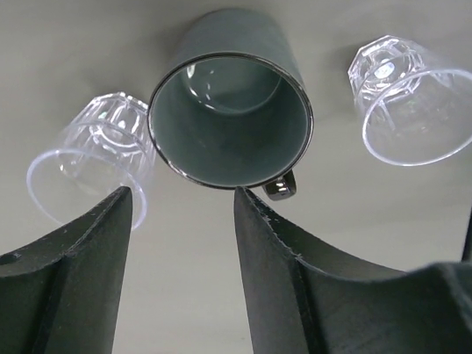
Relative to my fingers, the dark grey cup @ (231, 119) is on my right.
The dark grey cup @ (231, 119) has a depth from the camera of twenty-six centimetres.
